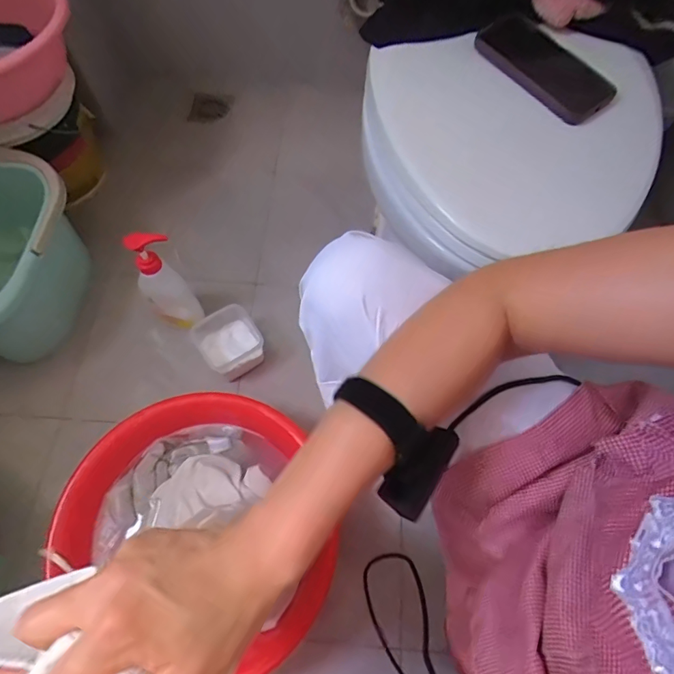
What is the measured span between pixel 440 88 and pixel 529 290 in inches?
19.24

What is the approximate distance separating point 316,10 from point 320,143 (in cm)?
30.1

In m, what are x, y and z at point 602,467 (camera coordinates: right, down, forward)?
(0.186, 0.092, 0.317)

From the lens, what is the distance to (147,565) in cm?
25.1

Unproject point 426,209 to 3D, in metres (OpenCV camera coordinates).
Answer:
(0.100, -0.142, 0.502)

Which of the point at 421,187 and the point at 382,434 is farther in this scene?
the point at 421,187

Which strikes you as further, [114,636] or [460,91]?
[460,91]

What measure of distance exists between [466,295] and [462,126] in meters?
0.511

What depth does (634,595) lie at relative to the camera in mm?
204

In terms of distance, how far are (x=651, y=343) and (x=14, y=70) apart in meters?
0.958

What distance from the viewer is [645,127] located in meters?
0.566

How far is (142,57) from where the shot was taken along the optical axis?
3.738 ft

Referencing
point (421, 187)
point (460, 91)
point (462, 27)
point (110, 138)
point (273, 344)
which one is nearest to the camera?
point (421, 187)

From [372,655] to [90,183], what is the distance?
1040mm

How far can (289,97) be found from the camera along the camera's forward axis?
112.5cm

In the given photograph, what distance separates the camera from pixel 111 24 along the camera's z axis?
1.092 metres

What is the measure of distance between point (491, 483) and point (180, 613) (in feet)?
0.884

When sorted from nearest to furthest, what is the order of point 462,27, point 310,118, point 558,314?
point 558,314 → point 462,27 → point 310,118

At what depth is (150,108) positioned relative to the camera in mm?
1179

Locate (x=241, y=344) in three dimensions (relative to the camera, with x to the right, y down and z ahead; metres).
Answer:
(-0.176, 0.014, 0.827)

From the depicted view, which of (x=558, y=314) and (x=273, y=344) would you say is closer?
(x=558, y=314)

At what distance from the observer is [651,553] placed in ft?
0.702

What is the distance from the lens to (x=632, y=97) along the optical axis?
0.489m
